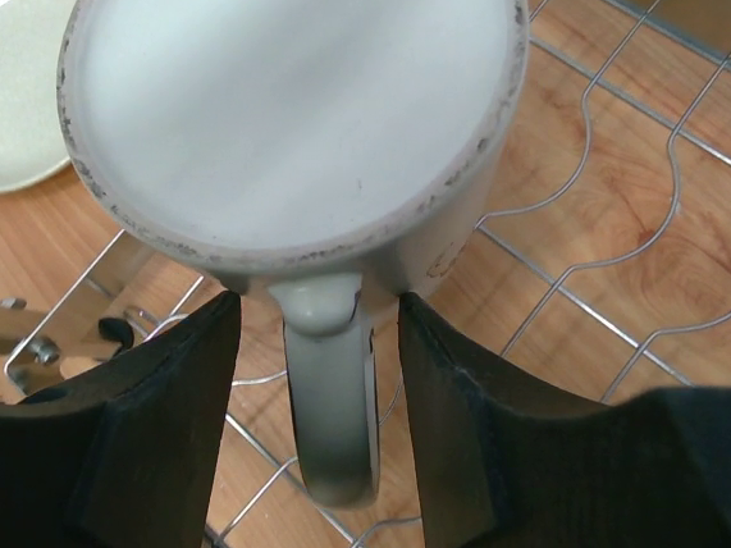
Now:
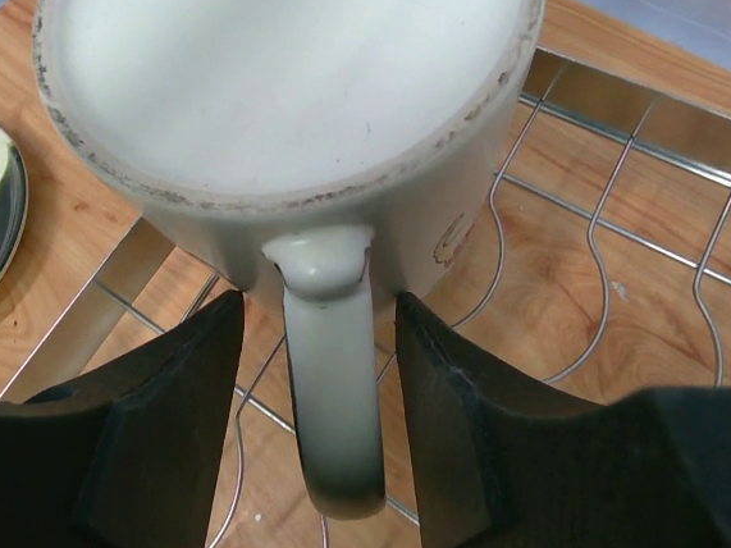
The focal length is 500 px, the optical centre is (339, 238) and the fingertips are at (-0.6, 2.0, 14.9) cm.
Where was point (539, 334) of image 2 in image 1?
[595, 235]
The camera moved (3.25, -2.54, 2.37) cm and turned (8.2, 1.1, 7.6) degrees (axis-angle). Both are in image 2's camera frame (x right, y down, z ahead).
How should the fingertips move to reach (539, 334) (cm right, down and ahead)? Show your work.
Match in image 1: (595, 235)
Lens distortion: small
Corrected for the turn = (595, 235) rotated by (-8.2, -1.1, -7.6) degrees = (586, 273)
Shift in y = 273 - 334 = -61 px
Pixels from centre = 273 - 238 = 35 px
Depth = (focal length * move down - pixels from centre * move ahead) / shift = (500 * (-2.54) - 35 * 2.37) / (-61) = (-1270 - 82.95) / (-61) = -1352.95 / (-61) = 22.2 cm
Right of the camera = (x - centre x) * depth / focal length = (539 - 339) * 22.2 / 500 = 8.9 cm
Down from the camera = (y - centre y) * depth / focal length = (334 - 238) * 22.2 / 500 = 4.3 cm
From the fingertips = (right, down, depth) - fingertips = (8.9, 4.3, 22.2) - (-0.6, 2.0, 14.9) = (9.5, 2.3, 7.3) cm
Is that point where the fingertips would close? no
